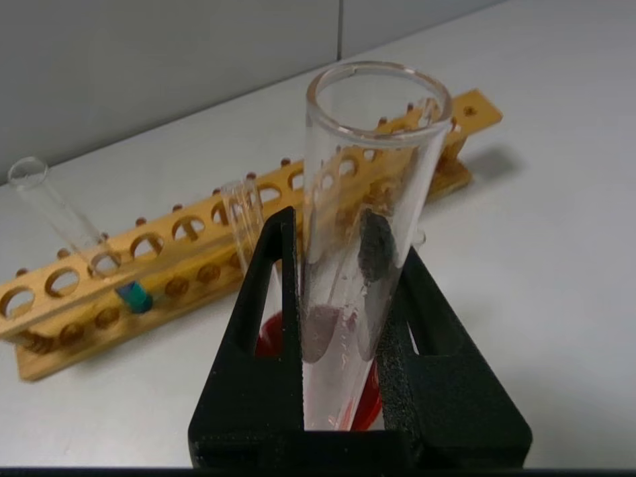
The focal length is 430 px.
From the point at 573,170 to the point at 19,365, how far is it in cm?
51.1

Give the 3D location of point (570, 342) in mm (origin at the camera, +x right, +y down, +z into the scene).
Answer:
(192, 80, 341)

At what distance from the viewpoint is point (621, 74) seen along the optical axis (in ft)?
1.594

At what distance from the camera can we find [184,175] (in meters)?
0.428

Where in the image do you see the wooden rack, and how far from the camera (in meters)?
(202, 234), 0.296 meters

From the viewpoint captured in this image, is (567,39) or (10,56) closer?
(10,56)

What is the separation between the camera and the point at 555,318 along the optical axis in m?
0.351

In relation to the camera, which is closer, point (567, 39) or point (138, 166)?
point (138, 166)

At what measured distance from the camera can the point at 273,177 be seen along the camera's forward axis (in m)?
0.313

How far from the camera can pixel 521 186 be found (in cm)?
41.4

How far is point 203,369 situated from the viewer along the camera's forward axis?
0.332 metres

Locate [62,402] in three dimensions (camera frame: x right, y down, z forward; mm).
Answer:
(-197, 127, 320)

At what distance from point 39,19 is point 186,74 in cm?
13.4

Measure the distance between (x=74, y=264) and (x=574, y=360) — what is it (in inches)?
14.45

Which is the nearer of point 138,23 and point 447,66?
point 138,23

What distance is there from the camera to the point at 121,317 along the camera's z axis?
34.1 cm

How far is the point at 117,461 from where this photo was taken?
0.300 meters

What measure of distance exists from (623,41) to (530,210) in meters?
0.279
